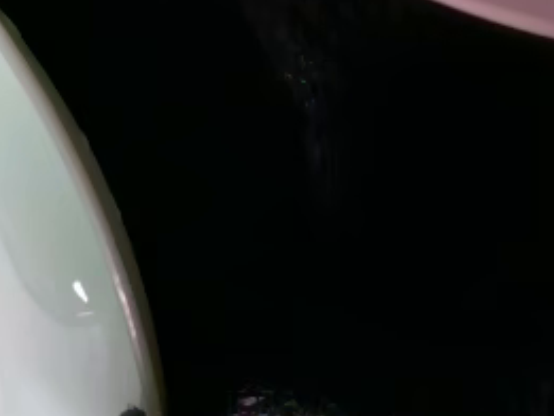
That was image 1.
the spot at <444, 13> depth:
102mm.
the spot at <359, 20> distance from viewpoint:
104mm.
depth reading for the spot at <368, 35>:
104mm.
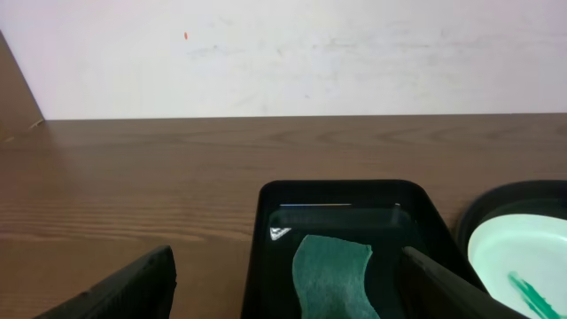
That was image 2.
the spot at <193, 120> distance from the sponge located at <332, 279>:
477mm.
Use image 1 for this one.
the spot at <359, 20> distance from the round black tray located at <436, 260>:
37mm.
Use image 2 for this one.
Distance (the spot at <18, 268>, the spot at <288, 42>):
502mm.
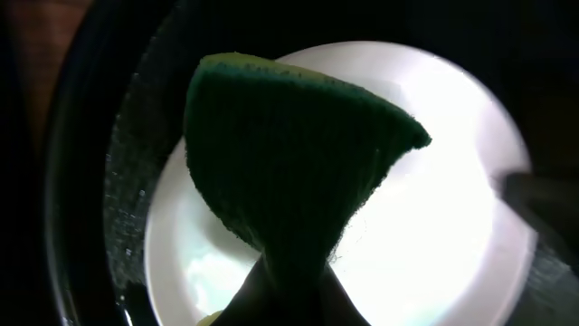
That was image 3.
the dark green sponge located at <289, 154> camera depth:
70mm.
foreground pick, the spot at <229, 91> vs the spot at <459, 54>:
The spot at <229, 91>.
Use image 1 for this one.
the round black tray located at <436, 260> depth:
106mm.
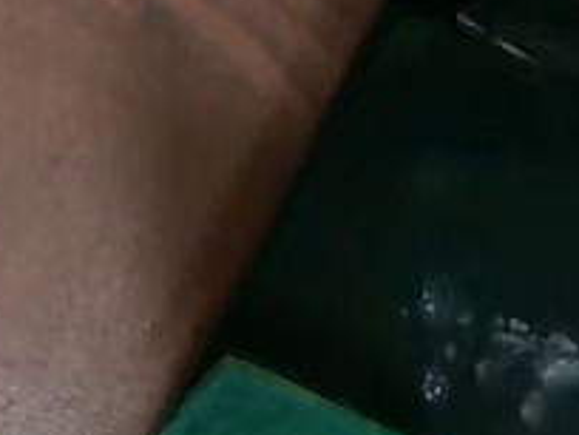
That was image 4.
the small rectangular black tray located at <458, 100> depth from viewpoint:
288mm.
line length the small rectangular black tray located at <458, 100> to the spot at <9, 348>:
153mm.
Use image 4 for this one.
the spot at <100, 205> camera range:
265mm.
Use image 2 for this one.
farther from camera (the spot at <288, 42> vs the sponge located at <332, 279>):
The spot at <288, 42>.
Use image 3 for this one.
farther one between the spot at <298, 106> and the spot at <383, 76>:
The spot at <383, 76>.
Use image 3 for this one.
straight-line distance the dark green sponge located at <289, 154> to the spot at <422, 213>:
122mm.
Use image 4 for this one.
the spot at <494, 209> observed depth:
286mm.
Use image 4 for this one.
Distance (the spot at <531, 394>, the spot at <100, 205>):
140mm.
